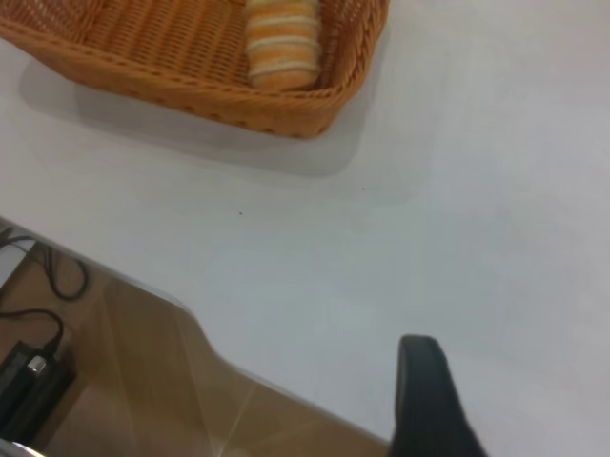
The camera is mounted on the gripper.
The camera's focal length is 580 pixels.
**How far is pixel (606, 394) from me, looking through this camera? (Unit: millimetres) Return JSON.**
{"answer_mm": 412}

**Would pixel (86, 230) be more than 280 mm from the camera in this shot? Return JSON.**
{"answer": true}

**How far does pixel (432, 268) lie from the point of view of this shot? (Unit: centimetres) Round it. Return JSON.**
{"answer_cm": 45}

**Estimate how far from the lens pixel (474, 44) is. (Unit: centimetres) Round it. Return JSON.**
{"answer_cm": 54}

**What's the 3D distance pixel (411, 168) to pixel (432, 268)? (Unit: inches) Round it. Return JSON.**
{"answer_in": 4}

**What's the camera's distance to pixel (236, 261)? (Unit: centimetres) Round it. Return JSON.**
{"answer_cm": 44}

